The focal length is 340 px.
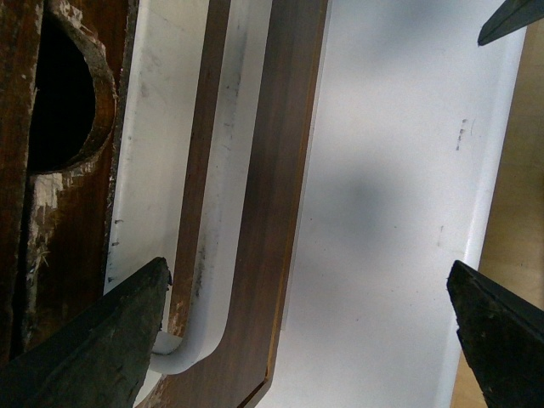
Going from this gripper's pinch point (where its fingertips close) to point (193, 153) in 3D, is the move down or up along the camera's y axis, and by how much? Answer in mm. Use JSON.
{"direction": "up", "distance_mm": 39}

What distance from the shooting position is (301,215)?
0.874 feet

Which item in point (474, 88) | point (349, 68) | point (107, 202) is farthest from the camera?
point (349, 68)

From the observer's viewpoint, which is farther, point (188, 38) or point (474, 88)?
point (474, 88)

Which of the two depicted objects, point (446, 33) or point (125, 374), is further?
point (446, 33)

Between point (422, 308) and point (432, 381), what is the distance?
0.05 meters

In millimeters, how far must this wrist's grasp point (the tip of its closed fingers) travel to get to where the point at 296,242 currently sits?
168

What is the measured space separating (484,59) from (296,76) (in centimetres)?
12.0

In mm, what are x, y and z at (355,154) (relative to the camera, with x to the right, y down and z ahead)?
(61, -40, 247)

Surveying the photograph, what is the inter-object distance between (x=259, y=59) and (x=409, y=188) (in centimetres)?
16.5

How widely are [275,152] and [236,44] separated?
0.12 metres

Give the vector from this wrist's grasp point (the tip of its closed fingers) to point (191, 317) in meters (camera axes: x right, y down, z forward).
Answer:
(-0.034, 0.013, -0.003)

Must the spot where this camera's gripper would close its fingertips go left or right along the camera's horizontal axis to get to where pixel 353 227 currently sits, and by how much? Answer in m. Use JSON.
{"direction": "right", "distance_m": 0.049}

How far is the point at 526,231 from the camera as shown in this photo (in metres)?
0.83

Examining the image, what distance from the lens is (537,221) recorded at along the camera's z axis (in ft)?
2.69

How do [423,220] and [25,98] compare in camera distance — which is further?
[423,220]

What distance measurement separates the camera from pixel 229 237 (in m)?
0.10

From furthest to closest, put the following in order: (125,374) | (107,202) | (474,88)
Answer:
(474,88) → (107,202) → (125,374)

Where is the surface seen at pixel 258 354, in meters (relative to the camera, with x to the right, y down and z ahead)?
(-0.009, 0.104, 0.241)

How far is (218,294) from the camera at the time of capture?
101mm

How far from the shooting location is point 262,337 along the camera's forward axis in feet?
0.80

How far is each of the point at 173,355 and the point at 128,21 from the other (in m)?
0.10

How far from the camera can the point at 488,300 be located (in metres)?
0.08

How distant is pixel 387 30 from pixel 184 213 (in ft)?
0.67

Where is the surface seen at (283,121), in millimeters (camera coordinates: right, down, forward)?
(7, -55, 215)

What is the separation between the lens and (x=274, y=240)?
233 millimetres

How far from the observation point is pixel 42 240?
88mm
